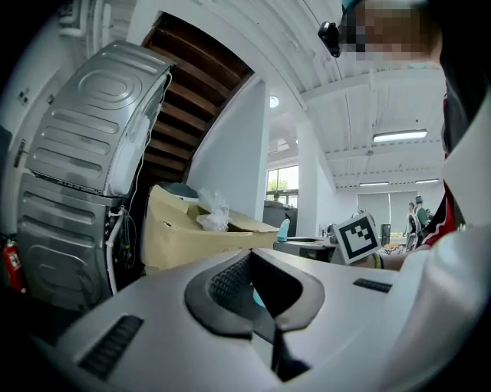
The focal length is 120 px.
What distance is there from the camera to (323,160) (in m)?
2.658

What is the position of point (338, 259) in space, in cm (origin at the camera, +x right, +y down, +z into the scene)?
(14.7, 10.7, 14.2)

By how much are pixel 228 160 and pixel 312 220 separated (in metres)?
1.207

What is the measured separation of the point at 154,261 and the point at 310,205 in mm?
1525

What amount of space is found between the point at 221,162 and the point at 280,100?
1.163m

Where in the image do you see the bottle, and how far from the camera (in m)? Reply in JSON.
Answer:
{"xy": [284, 228], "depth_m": 0.245}

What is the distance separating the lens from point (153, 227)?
27.8cm

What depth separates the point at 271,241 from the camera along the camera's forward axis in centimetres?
49.6

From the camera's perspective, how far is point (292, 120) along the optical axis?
1.958 metres

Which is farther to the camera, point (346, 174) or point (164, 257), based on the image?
point (346, 174)

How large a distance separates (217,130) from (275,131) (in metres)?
1.395

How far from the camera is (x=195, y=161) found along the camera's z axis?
1.979 meters

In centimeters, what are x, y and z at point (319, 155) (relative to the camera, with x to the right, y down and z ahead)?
(168.5, -88.5, 236.0)

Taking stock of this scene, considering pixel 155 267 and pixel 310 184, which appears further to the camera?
pixel 310 184

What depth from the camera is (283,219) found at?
1.307 m

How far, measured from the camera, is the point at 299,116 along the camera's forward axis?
1488mm

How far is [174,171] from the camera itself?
1855mm

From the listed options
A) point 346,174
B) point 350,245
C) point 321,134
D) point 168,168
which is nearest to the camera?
point 350,245
